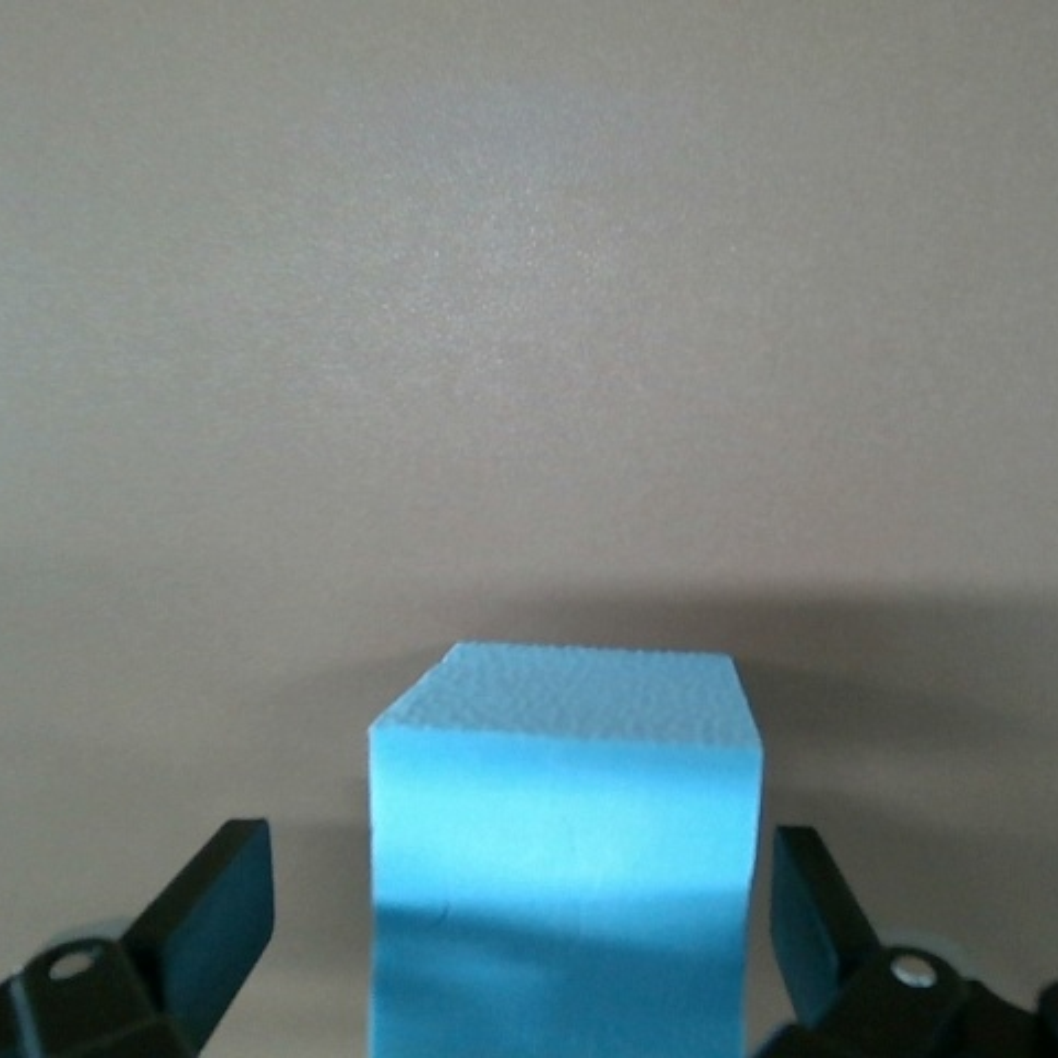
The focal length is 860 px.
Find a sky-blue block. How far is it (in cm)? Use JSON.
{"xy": [567, 792], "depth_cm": 12.6}
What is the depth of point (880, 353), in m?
0.171
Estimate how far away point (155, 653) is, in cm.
18.8
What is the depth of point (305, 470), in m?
0.182
